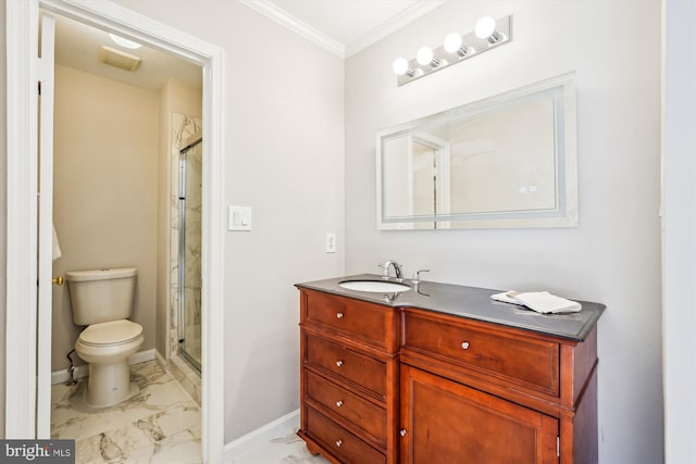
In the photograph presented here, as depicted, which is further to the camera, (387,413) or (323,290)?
(323,290)

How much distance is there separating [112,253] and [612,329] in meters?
3.16

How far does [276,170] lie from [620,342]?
168cm

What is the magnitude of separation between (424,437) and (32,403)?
141 cm

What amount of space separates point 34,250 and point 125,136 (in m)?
1.82

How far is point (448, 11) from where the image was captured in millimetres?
1545

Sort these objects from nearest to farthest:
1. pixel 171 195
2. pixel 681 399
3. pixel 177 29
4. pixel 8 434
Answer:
pixel 681 399, pixel 8 434, pixel 177 29, pixel 171 195

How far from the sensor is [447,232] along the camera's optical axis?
156cm

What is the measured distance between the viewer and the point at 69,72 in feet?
7.57

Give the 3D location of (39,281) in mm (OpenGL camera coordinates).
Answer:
(-1135, -184, -1141)

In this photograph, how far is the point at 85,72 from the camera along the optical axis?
2367 mm

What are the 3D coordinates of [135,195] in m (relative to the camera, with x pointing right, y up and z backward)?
(-1.78, 0.31, -2.60)

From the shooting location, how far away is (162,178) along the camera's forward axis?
2.62 metres

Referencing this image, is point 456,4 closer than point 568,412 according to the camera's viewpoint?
No

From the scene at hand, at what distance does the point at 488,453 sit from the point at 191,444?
1507mm

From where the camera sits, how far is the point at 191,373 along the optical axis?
222cm

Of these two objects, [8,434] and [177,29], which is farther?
[177,29]

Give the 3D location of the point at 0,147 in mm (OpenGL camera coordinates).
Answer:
(-1199, 293, -1069)

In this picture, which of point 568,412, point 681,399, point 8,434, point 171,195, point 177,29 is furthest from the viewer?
point 171,195

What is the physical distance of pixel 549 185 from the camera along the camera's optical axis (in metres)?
1.23

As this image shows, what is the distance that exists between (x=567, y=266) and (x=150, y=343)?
3075mm

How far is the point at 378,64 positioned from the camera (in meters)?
1.88

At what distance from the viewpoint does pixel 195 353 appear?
87.9 inches
